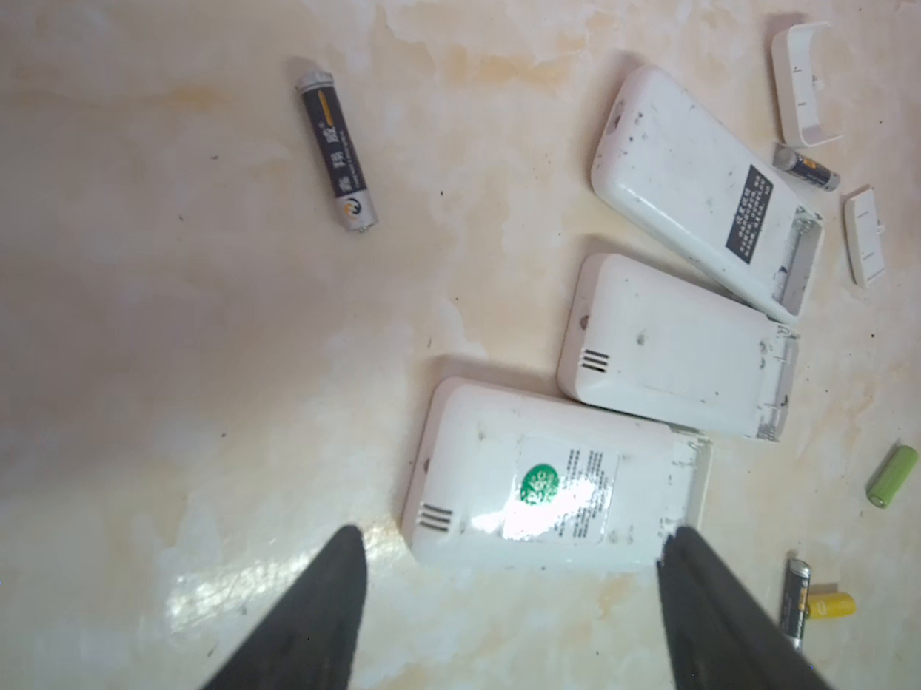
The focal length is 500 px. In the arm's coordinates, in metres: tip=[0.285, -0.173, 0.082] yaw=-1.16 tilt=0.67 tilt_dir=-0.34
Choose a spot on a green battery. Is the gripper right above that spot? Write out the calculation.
Green battery: at (899, 464)
Going straight down, the gripper lands at: (394, 442)
Gap right in the image ≈ 0.304 m
Gap up in the image ≈ -0.056 m
Image right, in the arm's axes = (cos(yaw), sin(yaw)) = (cos(-1.16), sin(-1.16)) = (0.399, -0.917)
Image up, in the arm's axes = (-sin(yaw), cos(yaw)) = (0.917, 0.399)
Move = gap right · image right + gap up · image up = 0.304 · (0.399, -0.917) + (-0.056) · (0.917, 0.399) = (0.070, -0.301) m
New position = tip + move = (0.285, -0.173) + (0.070, -0.301) = (0.355, -0.474) m
Length of the move = √(0.070² + (-0.301)²) = 0.309 m
Lined up (within 0.02 m)? 0.309 ≥ 0.02, so no
